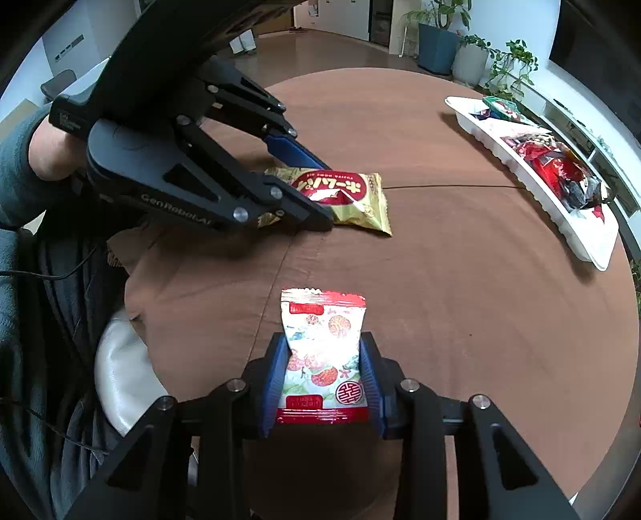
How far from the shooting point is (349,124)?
0.695 feet

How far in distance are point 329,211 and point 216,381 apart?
0.380ft

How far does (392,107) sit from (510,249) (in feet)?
0.70

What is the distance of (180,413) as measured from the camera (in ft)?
0.21

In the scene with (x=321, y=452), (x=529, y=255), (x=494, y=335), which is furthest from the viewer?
(x=529, y=255)

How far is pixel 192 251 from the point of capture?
153 millimetres

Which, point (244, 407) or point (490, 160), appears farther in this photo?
point (490, 160)

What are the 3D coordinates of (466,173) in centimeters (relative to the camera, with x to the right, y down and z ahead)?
(13.1, -9.5, 18.1)

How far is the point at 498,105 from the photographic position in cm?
18.6

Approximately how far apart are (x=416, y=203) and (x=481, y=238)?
5.5 cm

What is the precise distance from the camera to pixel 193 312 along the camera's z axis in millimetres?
134

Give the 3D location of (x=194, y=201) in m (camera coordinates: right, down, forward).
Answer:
(-0.057, -0.034, 0.095)

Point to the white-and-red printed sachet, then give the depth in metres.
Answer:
(322, 348), 0.113 metres

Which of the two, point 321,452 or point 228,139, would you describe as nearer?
point 321,452

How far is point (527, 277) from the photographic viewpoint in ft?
0.44

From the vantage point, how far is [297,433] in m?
0.10

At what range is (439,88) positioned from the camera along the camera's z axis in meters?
0.29

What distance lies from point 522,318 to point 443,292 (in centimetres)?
6.5
